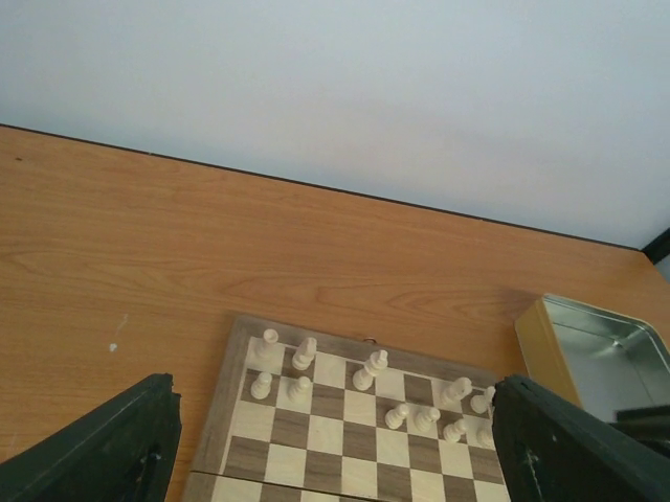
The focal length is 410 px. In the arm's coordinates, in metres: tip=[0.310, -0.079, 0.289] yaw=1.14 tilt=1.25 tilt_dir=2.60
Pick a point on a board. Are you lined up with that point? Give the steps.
Board: at (327, 447)
Where the gripper would land, going straight down: below the image
Error right in the image: about 0.077 m
Error up in the image: about 0.085 m
Image right, in the arm's axes = (cos(yaw), sin(yaw)) = (cos(1.14), sin(1.14)) = (0.418, 0.909)
Image up, in the arm's axes = (-sin(yaw), cos(yaw)) = (-0.909, 0.418)
Move = error right * image right + error up * image up = 0.077 * (0.418, 0.909) + 0.085 * (-0.909, 0.418) = (-0.045, 0.106) m
New position = tip + move = (0.310, -0.079) + (-0.045, 0.106) = (0.265, 0.027) m
Distance to move = sqrt((-0.045)^2 + 0.106^2) = 0.115 m
Lined up (within 0.02 m)? 0.115 >= 0.02, so no
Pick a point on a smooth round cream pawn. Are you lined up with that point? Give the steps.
Smooth round cream pawn: at (262, 386)
Where the gripper would land, going straight down: below the image
Error right in the image: about 0.014 m
Error up in the image: about 0.120 m
Image right, in the arm's axes = (cos(yaw), sin(yaw)) = (cos(1.14), sin(1.14)) = (0.418, 0.909)
Image up, in the arm's axes = (-sin(yaw), cos(yaw)) = (-0.909, 0.418)
Move = error right * image right + error up * image up = 0.014 * (0.418, 0.909) + 0.120 * (-0.909, 0.418) = (-0.103, 0.063) m
New position = tip + move = (0.310, -0.079) + (-0.103, 0.063) = (0.207, -0.016) m
Distance to move = sqrt((-0.103)^2 + 0.063^2) = 0.121 m
Lined up (within 0.02 m)? 0.121 >= 0.02, so no
